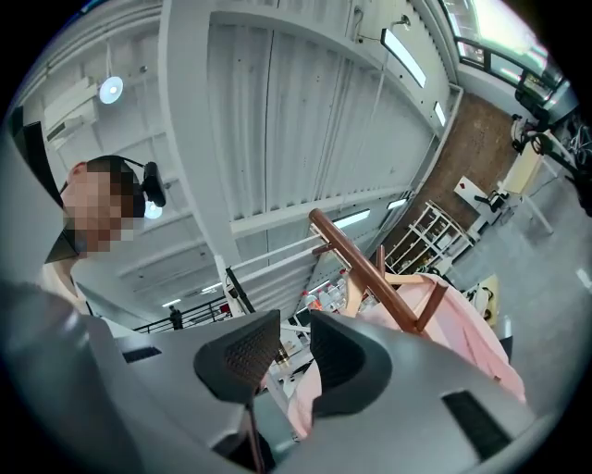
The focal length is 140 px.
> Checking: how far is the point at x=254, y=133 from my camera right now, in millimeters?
1036 mm
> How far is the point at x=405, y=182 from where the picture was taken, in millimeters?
3585 mm
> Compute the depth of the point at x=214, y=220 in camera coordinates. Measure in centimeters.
115.0 cm
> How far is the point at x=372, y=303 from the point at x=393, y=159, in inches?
125.1 in
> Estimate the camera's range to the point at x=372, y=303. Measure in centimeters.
59.1 cm
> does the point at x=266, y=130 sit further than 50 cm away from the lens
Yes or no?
yes
